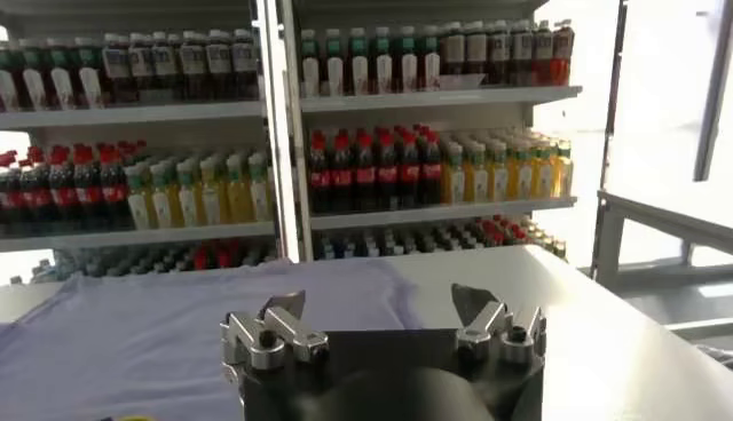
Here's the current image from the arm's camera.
The camera is separated from point x=297, y=30 by 115.8 centimeters.
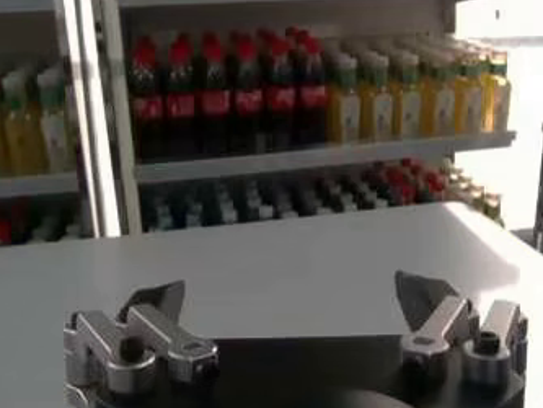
The camera is separated from point x=46, y=304 by 49.2 centimeters.
